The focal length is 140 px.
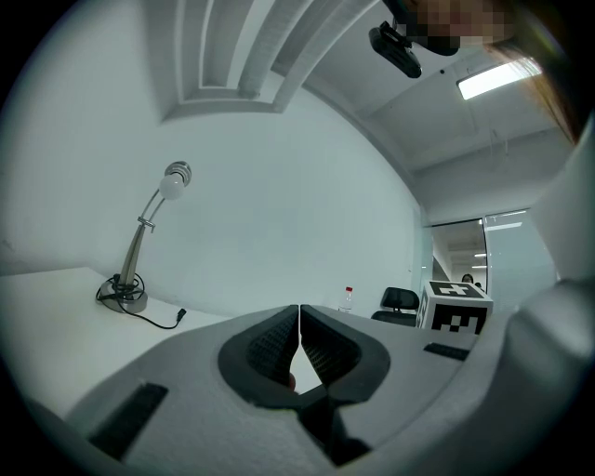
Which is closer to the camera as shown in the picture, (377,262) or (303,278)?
(303,278)

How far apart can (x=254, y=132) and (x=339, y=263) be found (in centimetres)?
86.6

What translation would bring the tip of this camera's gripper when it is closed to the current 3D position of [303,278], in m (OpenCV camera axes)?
(0.021, 0.146, 0.553)

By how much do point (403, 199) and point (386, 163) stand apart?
47.8 cm

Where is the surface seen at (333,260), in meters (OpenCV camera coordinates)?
(0.200, 0.132, 0.767)

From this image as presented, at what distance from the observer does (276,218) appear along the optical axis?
24.76 inches

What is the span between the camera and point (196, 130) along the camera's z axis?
479 mm

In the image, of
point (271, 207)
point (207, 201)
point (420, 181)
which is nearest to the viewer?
point (207, 201)

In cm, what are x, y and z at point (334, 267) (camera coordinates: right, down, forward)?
(20.6, 16.9, 76.7)

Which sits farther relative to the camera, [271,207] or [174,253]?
[271,207]

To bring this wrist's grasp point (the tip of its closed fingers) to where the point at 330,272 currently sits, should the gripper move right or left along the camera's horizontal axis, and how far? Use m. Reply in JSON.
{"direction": "right", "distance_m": 0.173}

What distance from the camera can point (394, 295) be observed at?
101.7 centimetres

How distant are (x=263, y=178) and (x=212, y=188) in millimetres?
233

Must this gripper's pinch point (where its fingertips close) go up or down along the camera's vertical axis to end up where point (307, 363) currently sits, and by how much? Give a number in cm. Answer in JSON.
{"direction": "down", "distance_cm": 29.5}

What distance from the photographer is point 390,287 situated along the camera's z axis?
1047 mm

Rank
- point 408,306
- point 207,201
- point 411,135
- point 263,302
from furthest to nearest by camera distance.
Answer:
point 411,135 → point 408,306 → point 263,302 → point 207,201

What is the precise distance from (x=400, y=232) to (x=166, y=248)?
1.774 m

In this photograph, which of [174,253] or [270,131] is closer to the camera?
[174,253]

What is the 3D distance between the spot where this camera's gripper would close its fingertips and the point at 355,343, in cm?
5.8

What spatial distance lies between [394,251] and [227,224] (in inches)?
54.03

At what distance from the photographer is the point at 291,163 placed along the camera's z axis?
27.59 inches

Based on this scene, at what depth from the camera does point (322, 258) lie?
2.391 feet

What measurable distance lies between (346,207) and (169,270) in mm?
962

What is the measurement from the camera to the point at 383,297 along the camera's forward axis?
3.303ft

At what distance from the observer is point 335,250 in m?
0.781

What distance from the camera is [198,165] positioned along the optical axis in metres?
0.482

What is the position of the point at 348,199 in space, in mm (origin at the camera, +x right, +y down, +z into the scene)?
(337, -254, 888)
